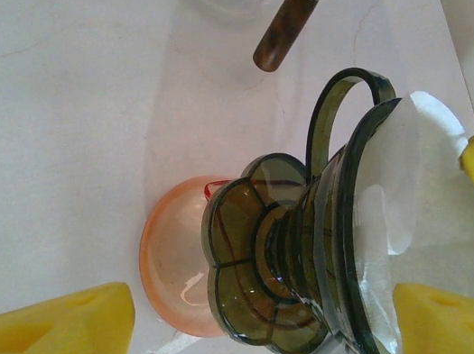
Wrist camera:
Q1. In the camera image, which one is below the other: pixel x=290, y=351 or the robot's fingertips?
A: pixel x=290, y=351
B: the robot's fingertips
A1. A

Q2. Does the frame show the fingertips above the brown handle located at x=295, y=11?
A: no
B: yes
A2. A

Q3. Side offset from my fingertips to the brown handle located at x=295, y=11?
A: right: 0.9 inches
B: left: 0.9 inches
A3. A

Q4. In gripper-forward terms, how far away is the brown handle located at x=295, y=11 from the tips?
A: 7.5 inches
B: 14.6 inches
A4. A

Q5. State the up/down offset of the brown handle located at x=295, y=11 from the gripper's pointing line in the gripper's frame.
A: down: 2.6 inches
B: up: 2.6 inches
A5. B

